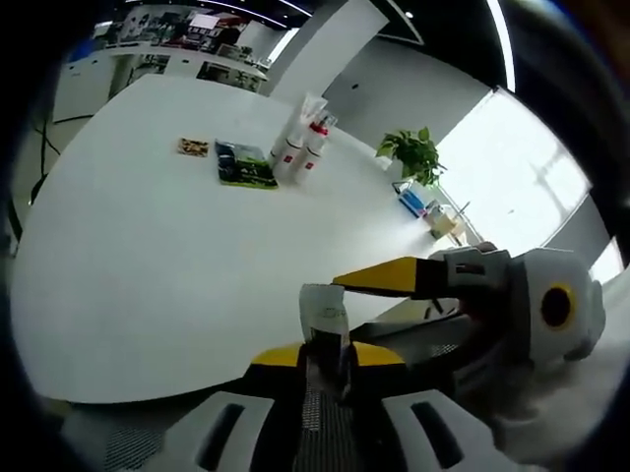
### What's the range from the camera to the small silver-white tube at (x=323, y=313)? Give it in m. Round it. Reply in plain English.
The small silver-white tube at (x=323, y=313) has a depth from the camera of 0.09 metres.

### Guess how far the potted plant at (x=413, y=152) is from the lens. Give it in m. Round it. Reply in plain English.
Measured from the camera, the potted plant at (x=413, y=152) is 0.94 metres away.

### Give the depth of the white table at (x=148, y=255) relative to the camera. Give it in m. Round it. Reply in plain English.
The distance between the lens and the white table at (x=148, y=255) is 0.16 metres.

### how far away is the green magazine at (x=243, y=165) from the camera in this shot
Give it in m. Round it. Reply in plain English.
From where the picture was taken, the green magazine at (x=243, y=165) is about 0.35 metres away.

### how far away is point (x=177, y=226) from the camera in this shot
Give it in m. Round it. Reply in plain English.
Relative to the camera, point (x=177, y=226) sits at a depth of 0.20 metres.

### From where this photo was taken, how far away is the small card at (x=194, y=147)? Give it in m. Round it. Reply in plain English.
The small card at (x=194, y=147) sits 0.31 metres from the camera.

